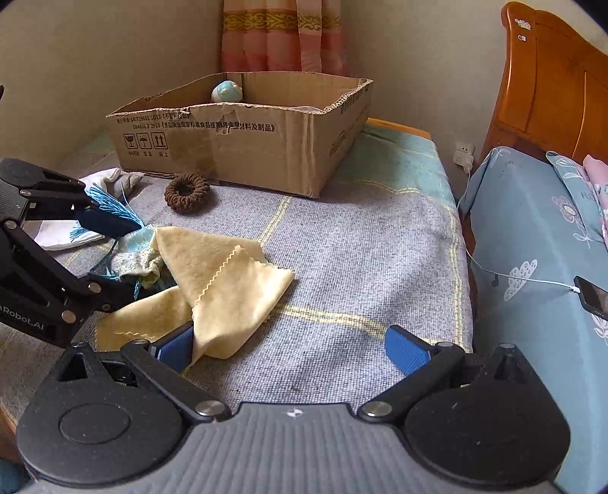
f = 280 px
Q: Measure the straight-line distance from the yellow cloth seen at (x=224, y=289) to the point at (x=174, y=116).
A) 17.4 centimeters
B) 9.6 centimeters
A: A) 17.4 centimeters
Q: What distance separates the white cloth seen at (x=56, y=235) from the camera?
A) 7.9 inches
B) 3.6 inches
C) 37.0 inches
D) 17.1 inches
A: A) 7.9 inches
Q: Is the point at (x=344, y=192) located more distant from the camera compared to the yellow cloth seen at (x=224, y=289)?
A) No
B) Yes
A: B) Yes
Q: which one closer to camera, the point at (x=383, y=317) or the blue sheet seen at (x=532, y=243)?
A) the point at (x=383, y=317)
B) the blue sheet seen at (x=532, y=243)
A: A) the point at (x=383, y=317)
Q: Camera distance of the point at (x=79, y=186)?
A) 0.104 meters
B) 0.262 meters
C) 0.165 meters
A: C) 0.165 meters
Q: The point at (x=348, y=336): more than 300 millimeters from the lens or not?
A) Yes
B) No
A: B) No
